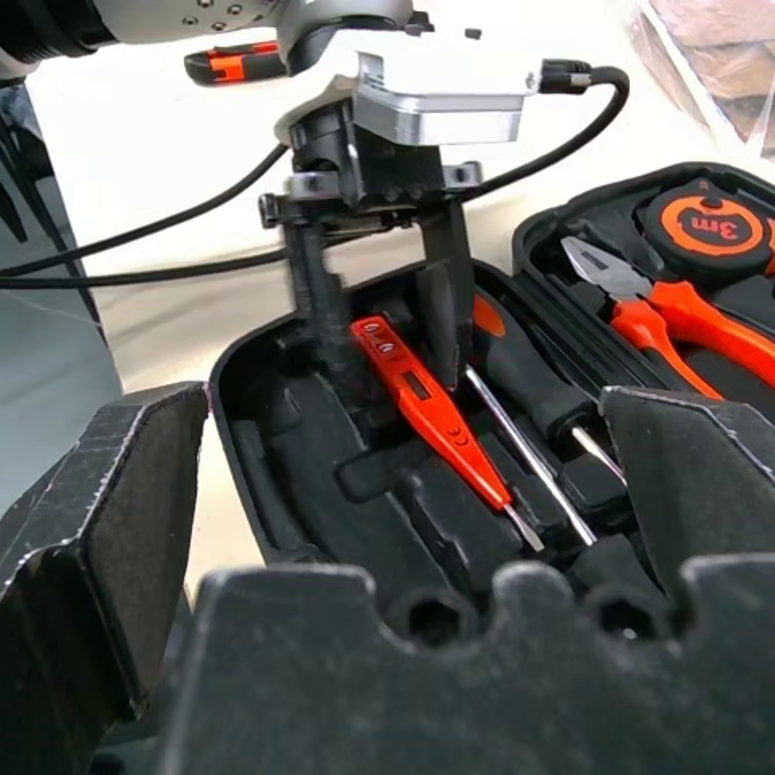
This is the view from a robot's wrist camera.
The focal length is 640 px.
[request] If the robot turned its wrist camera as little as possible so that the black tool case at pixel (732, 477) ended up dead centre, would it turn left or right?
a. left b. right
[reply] b
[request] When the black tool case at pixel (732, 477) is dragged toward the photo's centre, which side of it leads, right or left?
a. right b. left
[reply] b
